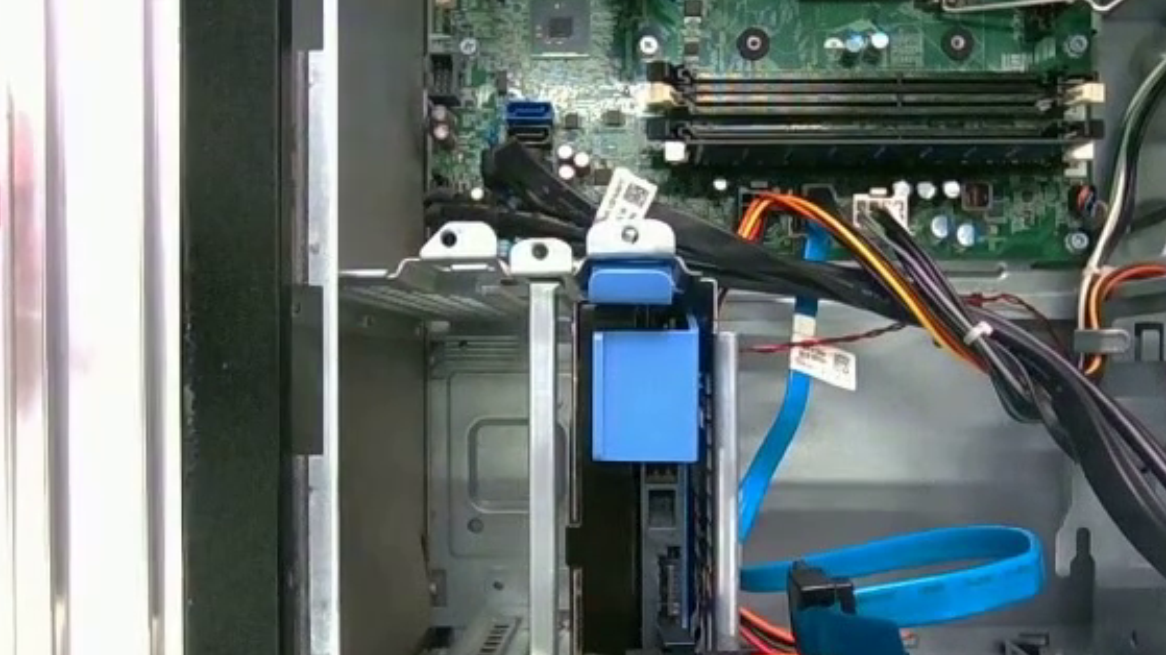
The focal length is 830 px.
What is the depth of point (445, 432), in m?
0.32
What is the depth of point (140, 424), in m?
0.33
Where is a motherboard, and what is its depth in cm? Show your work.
Position in the image: (720, 28)
Edge pixels: (430, 62), (1094, 62)
Apparent size = 1094 - 430 = 664 px
Actual size ≈ 24.4 cm
Distance = focal length * actual size / apparent size = 830 * 24.4 / 664 = 30.5 cm
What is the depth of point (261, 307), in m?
0.15
